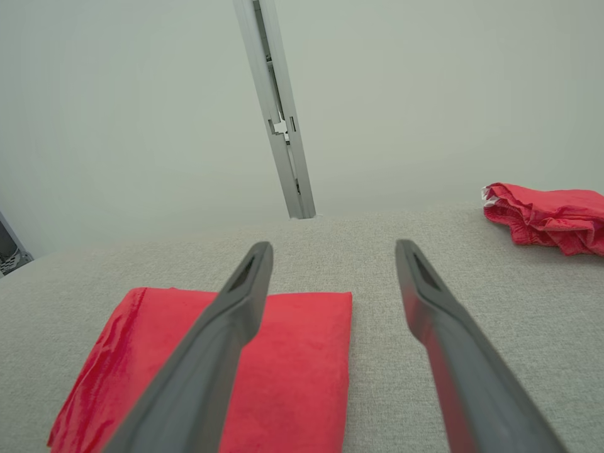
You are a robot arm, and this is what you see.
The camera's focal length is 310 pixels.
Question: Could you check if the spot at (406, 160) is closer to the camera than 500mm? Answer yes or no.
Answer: no

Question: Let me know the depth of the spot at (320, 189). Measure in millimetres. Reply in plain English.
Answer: Along the camera's viewing axis, the spot at (320, 189) is 814mm out.

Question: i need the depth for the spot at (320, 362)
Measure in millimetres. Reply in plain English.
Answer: From the viewpoint of this photo, the spot at (320, 362) is 230mm away.

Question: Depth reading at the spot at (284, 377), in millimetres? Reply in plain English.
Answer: The spot at (284, 377) lies at roughly 223mm from the camera.

